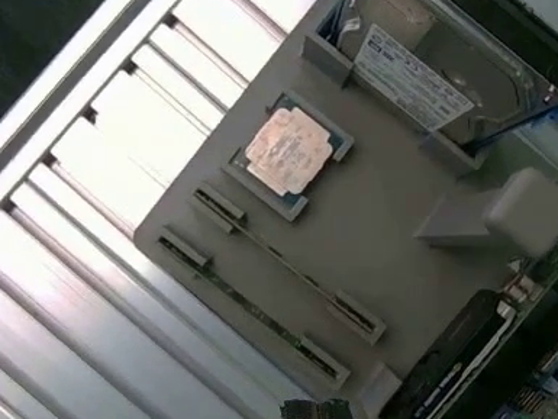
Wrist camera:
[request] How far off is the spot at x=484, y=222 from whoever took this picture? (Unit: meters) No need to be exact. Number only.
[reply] 0.24
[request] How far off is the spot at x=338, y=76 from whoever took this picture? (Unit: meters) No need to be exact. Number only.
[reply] 0.35
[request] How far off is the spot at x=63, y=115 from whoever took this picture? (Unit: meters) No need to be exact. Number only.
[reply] 0.38
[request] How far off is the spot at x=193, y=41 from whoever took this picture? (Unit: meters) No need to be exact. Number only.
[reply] 0.38
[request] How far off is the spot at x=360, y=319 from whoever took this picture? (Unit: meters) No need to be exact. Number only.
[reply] 0.34
